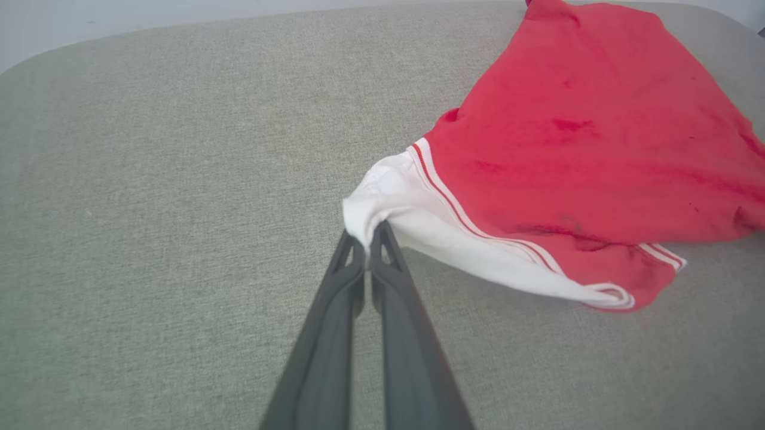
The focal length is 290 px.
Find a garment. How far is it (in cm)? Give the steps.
Location: (590, 162)
Edges: (470, 93), (669, 282)
Apparent size = √((669 − 470)² + (282 − 93)²) = 274 px
True size ≈ 20.1 cm
Distance from the camera = focal length × true size / apparent size = 290 × 20.1 / 274 = 21.3 cm
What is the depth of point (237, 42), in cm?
30.4
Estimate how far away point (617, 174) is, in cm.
22.1
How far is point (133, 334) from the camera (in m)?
0.165
